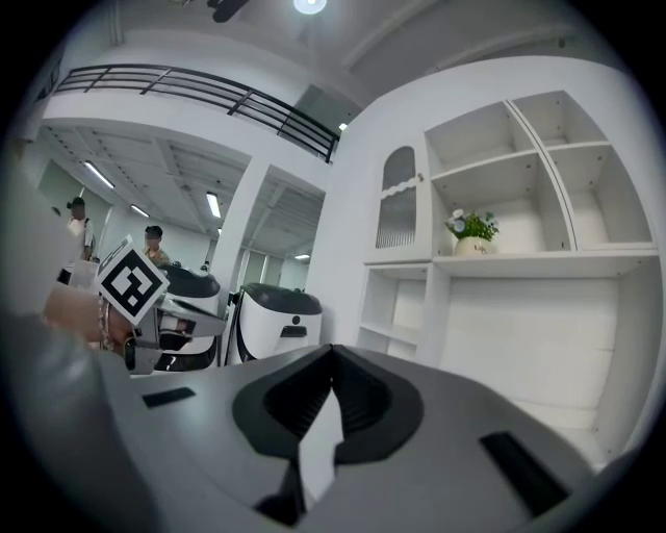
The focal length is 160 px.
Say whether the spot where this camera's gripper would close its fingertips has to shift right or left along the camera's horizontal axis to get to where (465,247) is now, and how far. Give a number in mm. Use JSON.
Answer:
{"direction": "right", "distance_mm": 413}

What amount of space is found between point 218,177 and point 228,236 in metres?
1.915

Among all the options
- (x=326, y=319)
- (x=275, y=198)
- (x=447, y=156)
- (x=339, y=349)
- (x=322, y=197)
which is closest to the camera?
(x=339, y=349)

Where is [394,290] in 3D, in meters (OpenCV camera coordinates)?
(0.312, 0.122, 0.769)

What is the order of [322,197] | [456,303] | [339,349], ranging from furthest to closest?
[322,197] > [456,303] > [339,349]

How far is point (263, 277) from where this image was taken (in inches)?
246.88

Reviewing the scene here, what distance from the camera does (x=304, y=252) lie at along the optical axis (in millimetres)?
5505

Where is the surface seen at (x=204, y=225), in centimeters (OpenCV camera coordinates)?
(-476.7, -154.5, 465.5)

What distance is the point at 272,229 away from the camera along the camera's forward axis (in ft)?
13.941

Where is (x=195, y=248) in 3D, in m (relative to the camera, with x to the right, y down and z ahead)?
(-5.894, -0.811, 5.291)

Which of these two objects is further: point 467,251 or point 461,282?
point 461,282

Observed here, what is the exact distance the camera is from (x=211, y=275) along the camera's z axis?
809 mm

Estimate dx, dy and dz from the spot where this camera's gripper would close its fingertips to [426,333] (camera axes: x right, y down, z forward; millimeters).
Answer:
(283, 146, 303)

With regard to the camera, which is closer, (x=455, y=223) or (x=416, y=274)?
(x=455, y=223)

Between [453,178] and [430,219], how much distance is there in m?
0.198

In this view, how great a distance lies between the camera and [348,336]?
1.015 meters

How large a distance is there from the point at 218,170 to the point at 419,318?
3.290 metres

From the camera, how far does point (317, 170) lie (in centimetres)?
192.6

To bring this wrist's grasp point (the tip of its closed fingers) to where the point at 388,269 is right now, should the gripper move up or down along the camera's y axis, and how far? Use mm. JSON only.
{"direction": "up", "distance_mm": 46}

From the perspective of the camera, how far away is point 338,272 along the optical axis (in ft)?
4.229

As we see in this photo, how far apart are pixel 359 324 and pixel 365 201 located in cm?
97.6

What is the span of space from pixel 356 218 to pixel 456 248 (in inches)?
35.91

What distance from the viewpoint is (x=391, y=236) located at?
57.8 cm

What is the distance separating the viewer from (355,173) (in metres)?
1.459

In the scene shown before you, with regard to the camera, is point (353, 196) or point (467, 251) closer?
point (467, 251)

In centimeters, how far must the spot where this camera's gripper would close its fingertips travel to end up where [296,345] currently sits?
91.3

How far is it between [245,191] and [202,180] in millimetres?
1979
